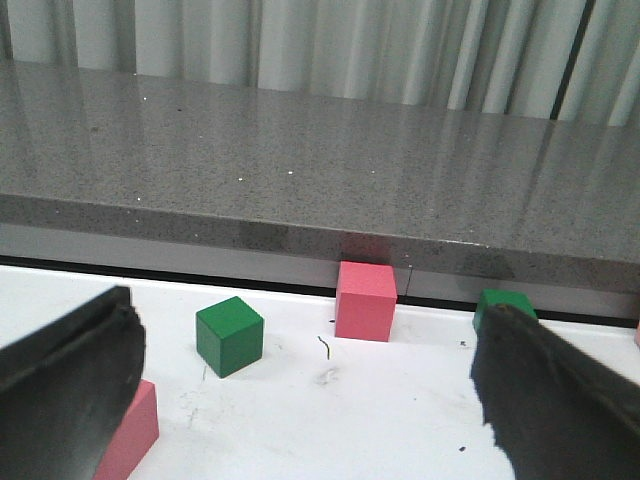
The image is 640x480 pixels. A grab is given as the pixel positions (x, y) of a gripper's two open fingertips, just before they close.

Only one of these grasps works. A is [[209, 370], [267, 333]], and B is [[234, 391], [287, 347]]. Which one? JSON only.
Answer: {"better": "A", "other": "misses"}

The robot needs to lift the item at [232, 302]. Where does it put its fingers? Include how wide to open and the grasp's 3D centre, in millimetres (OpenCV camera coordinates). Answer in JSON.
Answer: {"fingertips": [[187, 345], [269, 335]], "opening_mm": 80, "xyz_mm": [-90, 121, 484]}

